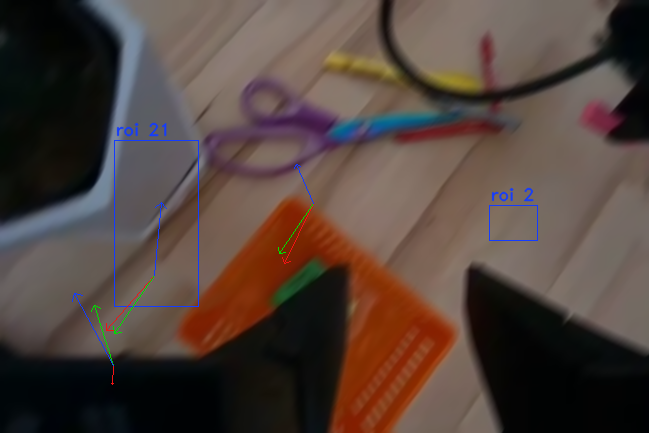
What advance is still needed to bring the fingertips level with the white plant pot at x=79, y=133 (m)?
0.079

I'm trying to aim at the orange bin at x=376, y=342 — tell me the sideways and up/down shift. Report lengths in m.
0.010 left, then 0.144 down

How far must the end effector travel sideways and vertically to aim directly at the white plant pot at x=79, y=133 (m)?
0.144 left, then 0.033 up

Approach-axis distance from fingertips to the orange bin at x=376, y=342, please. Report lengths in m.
0.165

